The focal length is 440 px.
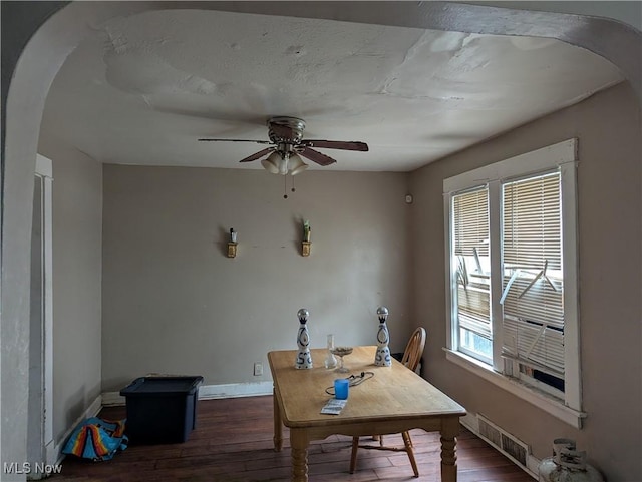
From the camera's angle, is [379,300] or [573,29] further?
[379,300]

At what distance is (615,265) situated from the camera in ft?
7.14

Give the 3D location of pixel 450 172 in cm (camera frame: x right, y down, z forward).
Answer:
(113, -60, 384)

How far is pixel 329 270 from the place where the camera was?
460cm

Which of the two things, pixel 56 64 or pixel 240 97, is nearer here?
pixel 56 64

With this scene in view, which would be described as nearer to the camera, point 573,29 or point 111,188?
point 573,29

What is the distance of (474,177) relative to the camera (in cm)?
338

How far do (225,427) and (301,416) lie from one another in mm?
1902

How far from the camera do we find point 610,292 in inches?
87.1

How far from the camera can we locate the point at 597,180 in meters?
2.29

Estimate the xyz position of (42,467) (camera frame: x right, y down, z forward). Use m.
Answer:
(-1.79, 1.46, 2.83)

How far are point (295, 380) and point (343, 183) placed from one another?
2528 millimetres

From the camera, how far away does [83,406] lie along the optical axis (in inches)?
142

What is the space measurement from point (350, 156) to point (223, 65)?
214 cm

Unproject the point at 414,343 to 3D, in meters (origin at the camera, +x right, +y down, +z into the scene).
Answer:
(0.67, 0.73, 3.13)

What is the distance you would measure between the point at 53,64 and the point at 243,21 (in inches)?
28.4

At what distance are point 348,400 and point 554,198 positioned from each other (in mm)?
1663

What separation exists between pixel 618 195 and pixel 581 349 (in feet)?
2.77

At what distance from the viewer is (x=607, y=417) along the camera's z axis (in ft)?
7.32

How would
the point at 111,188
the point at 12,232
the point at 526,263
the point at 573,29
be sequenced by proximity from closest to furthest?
1. the point at 12,232
2. the point at 573,29
3. the point at 526,263
4. the point at 111,188

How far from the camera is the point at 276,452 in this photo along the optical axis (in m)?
3.17

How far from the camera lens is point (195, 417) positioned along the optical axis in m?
3.56

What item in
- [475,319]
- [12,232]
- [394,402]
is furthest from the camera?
[475,319]
